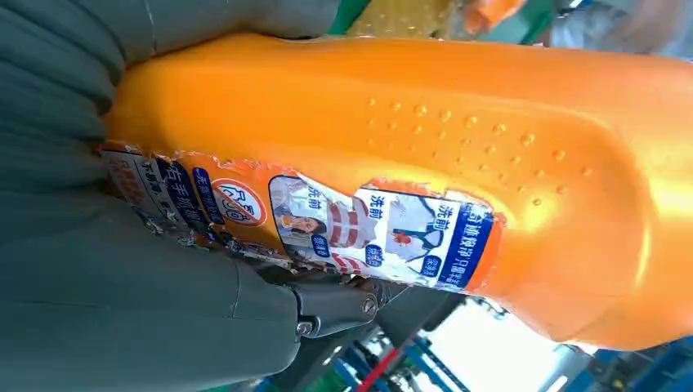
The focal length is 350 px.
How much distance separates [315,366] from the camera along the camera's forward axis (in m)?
0.892

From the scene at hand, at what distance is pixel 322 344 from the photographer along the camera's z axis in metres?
0.879

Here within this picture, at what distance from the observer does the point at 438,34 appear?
1.652 feet

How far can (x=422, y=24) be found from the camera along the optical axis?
1.525 ft

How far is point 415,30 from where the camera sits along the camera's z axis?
461 millimetres

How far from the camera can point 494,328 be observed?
4.353 meters
